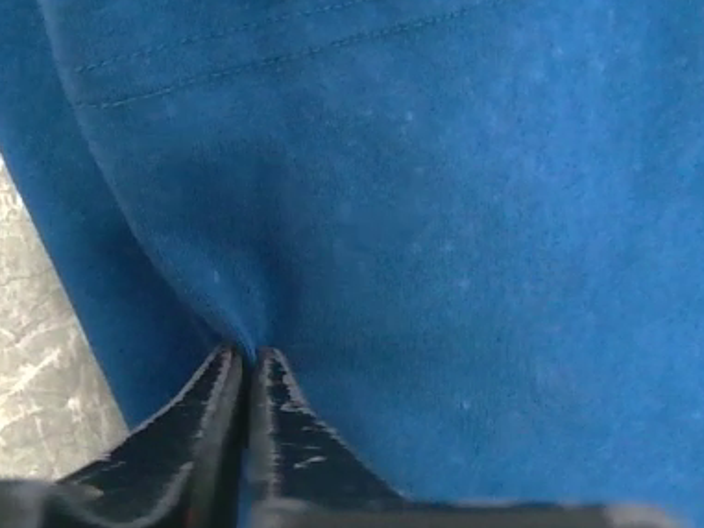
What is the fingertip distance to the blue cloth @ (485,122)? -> 7.4 cm
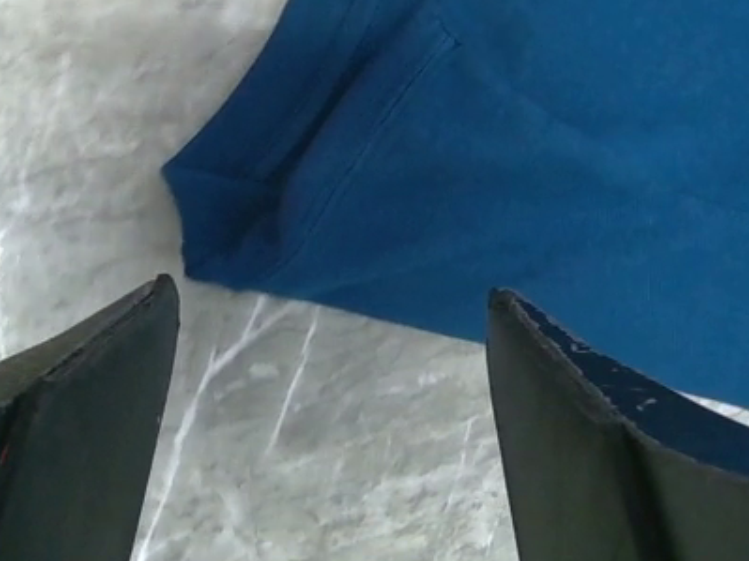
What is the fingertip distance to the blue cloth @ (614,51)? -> 15.1 cm
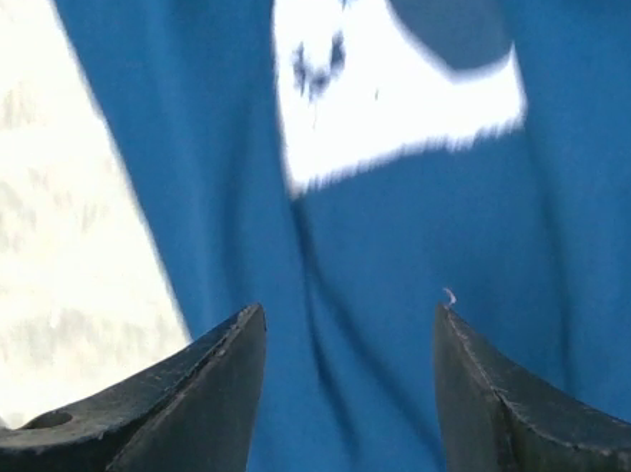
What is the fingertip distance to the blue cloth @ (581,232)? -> 14.1 cm
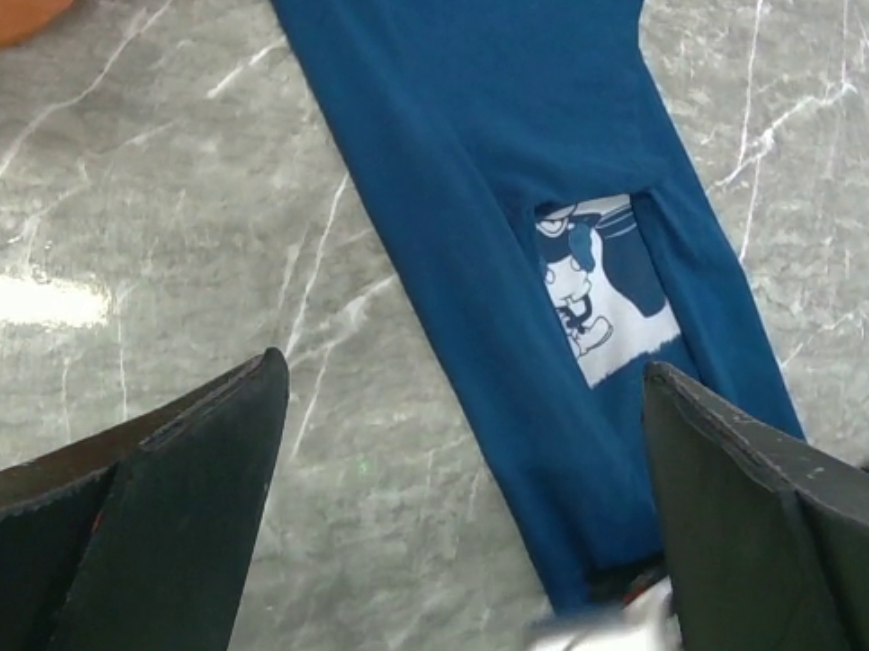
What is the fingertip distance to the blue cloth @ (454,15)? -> 33.6 cm
